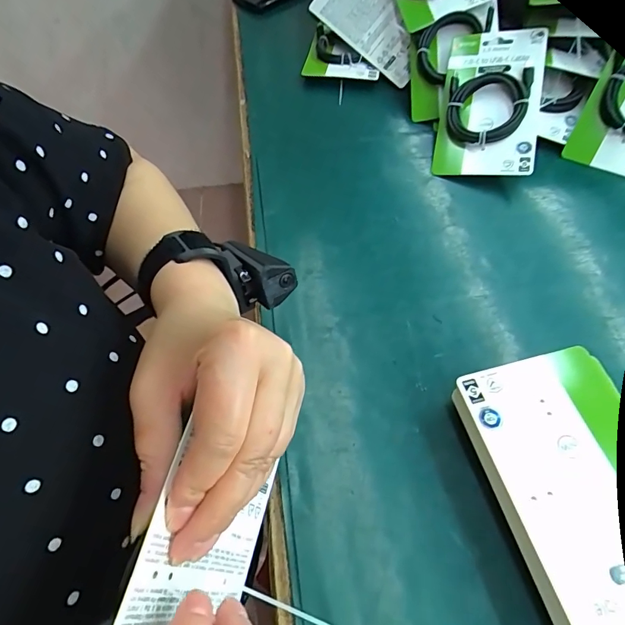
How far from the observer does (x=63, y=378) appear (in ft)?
0.635

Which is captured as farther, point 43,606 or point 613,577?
point 613,577

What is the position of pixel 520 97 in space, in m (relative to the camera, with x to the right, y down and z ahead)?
(0.224, -0.231, 0.446)

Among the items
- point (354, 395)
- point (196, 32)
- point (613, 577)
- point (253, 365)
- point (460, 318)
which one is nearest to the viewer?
point (253, 365)

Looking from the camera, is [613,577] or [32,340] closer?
[32,340]

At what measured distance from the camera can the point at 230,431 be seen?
0.160 meters

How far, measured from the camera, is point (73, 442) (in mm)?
192

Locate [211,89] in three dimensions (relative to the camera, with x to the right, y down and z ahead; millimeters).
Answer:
(-271, -598, 1113)

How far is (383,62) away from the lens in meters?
0.566

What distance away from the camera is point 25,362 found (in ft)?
0.590

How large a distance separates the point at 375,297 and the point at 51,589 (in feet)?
0.960

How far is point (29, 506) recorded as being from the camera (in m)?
0.176

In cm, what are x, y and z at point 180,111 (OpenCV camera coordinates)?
(-40.0, -60.7, 125.8)

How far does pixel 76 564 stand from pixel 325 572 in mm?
147

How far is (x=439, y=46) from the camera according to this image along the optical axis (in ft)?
1.712

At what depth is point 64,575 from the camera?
0.616 feet

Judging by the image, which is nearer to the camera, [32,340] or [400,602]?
[32,340]

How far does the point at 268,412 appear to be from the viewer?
174mm

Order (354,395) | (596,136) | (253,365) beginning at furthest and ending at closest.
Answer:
(596,136) → (354,395) → (253,365)

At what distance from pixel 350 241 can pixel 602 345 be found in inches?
9.44

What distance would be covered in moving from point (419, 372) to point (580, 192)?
0.294m

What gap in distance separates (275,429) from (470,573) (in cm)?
18.6

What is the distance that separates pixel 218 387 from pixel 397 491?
184 millimetres
